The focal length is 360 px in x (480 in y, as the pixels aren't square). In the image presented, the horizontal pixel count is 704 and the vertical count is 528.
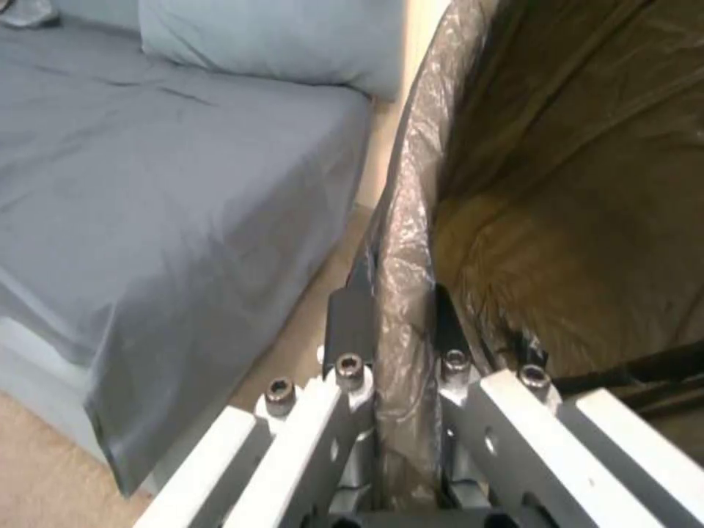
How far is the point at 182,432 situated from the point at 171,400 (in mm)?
53

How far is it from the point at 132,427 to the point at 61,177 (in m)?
0.272

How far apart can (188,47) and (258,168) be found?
0.465 m

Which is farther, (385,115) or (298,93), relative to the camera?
(385,115)

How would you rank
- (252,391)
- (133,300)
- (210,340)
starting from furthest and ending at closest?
(252,391), (210,340), (133,300)

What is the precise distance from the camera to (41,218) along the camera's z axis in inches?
15.53

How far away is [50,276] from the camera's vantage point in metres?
0.339

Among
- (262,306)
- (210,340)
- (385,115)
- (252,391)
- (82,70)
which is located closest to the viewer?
(210,340)

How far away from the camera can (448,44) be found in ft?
0.422

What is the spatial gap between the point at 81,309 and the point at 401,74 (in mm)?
758

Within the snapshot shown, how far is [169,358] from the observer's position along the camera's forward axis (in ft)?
1.253

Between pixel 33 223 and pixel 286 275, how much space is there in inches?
12.43

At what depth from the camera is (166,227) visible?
1.340 ft

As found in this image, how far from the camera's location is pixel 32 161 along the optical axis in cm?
47.4

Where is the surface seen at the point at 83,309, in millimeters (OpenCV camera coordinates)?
(-239, 27, 320)

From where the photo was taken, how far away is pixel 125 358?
0.335 metres

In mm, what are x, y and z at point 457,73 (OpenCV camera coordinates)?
(37, -51, 125)

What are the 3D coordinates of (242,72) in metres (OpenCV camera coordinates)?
(-0.248, -0.334, 0.819)

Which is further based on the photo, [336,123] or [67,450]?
[336,123]

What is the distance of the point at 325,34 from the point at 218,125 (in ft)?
0.965

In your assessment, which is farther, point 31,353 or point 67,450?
point 67,450

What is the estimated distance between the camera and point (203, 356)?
43.2 centimetres

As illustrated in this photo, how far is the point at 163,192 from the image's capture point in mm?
459
